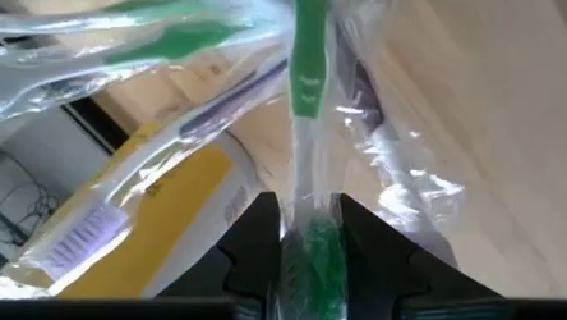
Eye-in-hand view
How far apart, point to point, are point (321, 216) and point (503, 260)?
A) 17.8 cm
B) 25.1 cm
B
How far apart, point to point, are point (563, 233) and point (547, 5)?
A) 6.6 cm
B) 3.0 cm
C) 14.6 cm
D) 32.0 cm
C
How far apart, point to point, are point (1, 254) and point (21, 224)?
A) 11.7 cm
B) 21.1 cm
B
How far does the camera sit from point (503, 260)?
A) 14.6 cm
B) 29.2 cm
C) 7.3 cm
D) 3.7 cm
B
What's the camera depth reading for point (21, 224)?
A) 894.5 cm
B) 481.8 cm
C) 1660.9 cm
D) 259.5 cm
D
